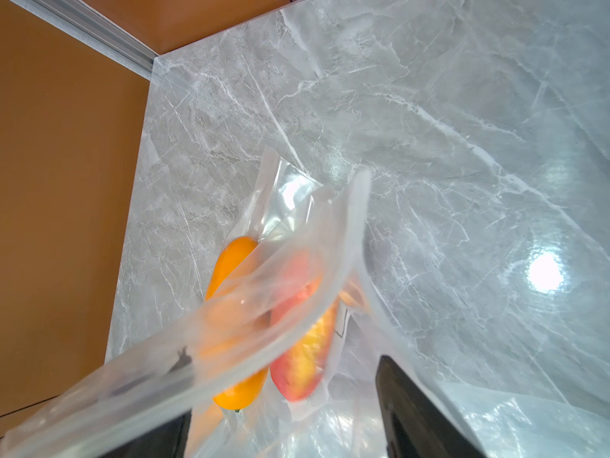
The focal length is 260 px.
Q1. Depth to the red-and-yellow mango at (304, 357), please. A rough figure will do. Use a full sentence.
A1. The red-and-yellow mango at (304, 357) has a depth from the camera of 22 centimeters.

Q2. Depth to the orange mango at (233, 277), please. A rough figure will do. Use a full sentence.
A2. The orange mango at (233, 277) has a depth from the camera of 28 centimeters.

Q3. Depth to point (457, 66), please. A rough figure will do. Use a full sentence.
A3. Point (457, 66) has a depth from the camera of 23 centimeters.

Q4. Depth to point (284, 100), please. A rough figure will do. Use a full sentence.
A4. Point (284, 100) has a depth from the camera of 31 centimeters.

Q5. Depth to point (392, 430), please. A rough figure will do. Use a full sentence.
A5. Point (392, 430) has a depth from the camera of 9 centimeters.

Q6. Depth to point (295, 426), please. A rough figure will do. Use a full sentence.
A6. Point (295, 426) has a depth from the camera of 27 centimeters.

